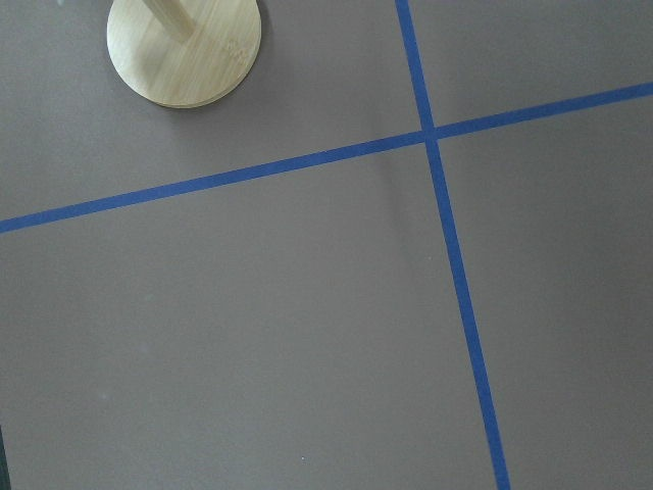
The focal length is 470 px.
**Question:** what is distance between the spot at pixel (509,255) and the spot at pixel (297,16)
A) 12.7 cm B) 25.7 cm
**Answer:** B

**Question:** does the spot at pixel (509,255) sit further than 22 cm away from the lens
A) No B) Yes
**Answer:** B

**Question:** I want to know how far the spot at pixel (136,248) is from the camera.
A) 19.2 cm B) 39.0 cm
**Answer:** B

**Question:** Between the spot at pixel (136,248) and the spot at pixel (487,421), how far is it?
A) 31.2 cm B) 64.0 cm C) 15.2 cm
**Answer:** A

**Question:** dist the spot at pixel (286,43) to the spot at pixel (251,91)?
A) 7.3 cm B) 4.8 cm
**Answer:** B

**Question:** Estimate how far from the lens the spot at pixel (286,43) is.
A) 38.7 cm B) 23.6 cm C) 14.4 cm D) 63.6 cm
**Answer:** A

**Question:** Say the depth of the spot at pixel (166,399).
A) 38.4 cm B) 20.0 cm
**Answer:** A

